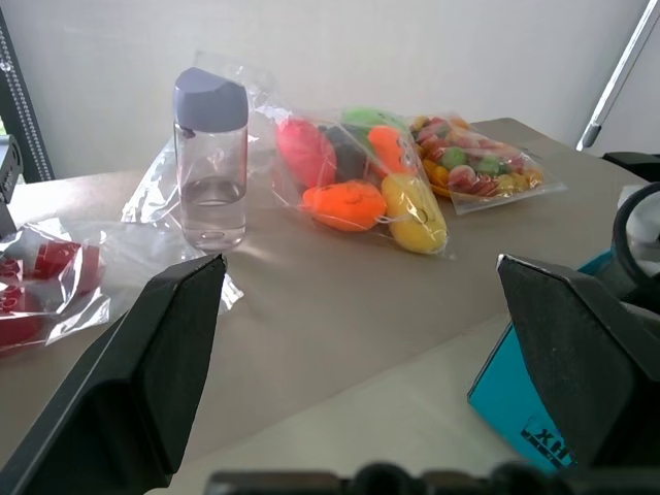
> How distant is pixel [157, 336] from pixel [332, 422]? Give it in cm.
I get 20.8cm.
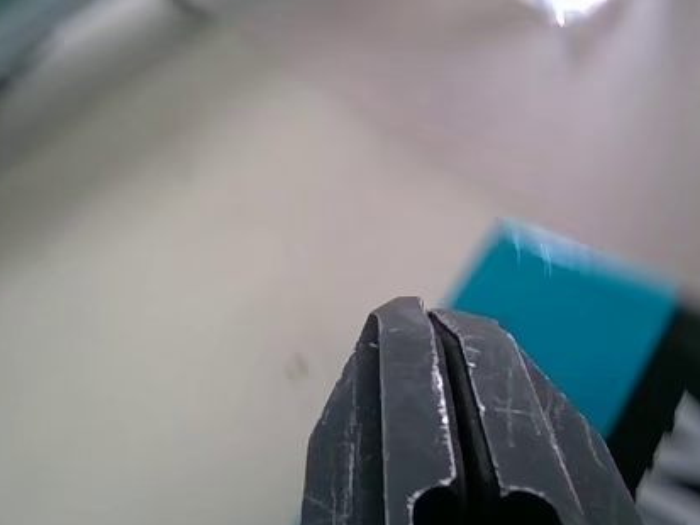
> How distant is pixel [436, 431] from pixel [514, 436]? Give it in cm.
I get 0.8cm.
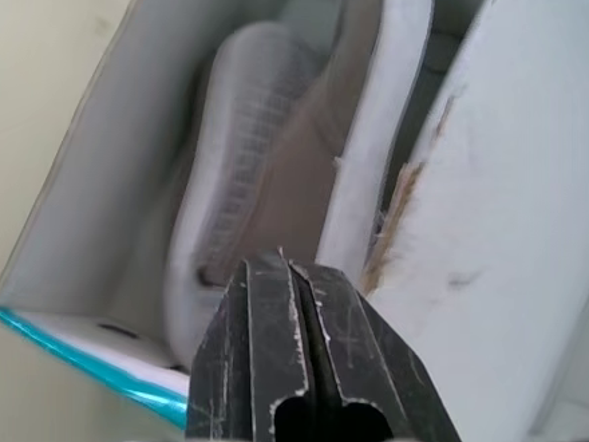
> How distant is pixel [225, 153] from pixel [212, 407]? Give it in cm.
I get 15.9cm.
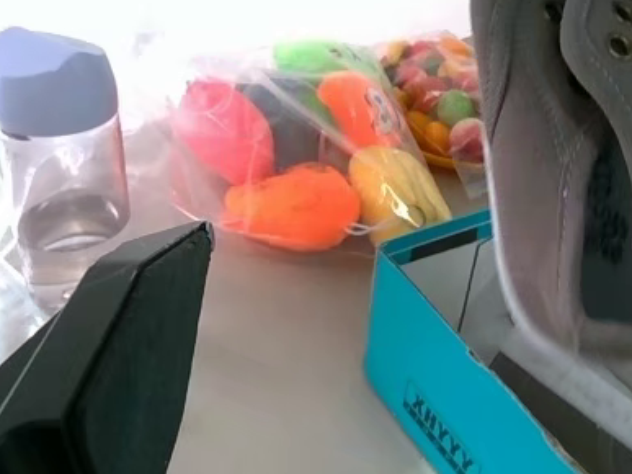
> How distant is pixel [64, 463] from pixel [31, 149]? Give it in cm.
I get 23.7cm.
